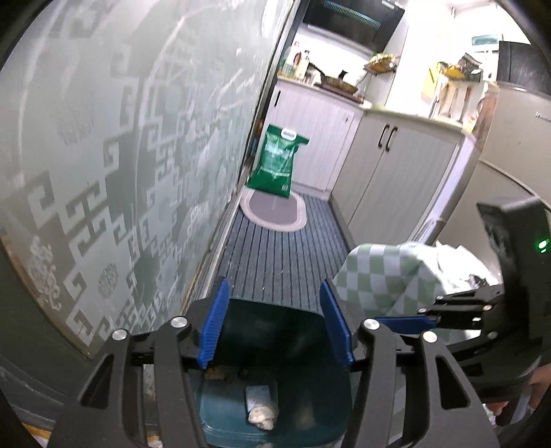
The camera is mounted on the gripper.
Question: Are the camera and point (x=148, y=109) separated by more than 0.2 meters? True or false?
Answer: False

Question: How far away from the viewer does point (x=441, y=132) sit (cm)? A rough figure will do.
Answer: 48 centimeters

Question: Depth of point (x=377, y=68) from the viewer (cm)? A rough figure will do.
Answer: 111 centimeters

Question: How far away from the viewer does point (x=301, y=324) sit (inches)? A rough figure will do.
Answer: 13 inches

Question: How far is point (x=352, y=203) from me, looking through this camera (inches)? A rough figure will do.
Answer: 43 inches

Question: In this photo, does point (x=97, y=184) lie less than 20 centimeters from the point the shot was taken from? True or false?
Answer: True

